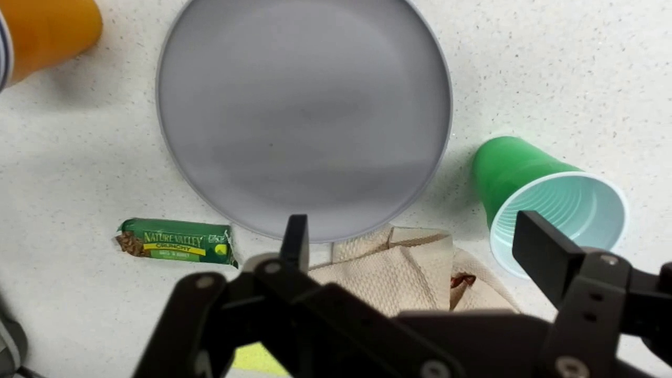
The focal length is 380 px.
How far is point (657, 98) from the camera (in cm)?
33.8
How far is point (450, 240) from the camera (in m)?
0.40
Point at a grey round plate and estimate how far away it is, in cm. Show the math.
Position in the image: (305, 105)
Opposite edges: (160, 121), (451, 121)
Size in the image = 451 - 160 = 291 px
Physical size ≈ 26.8 cm
Distance from the camera = focal length * physical size / size in the image = 380 * 26.8 / 291 = 35.0 cm
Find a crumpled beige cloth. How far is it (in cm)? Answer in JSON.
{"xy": [388, 273], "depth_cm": 41.1}
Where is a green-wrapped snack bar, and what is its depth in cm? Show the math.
Position in the image: (178, 242)
Opposite edges: (119, 234), (234, 246)
Size in the image = sqrt((234 - 119)^2 + (246 - 234)^2) = 116 px
Physical size ≈ 12.4 cm
Distance from the camera = focal length * physical size / size in the image = 380 * 12.4 / 116 = 40.6 cm
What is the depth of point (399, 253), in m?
0.40
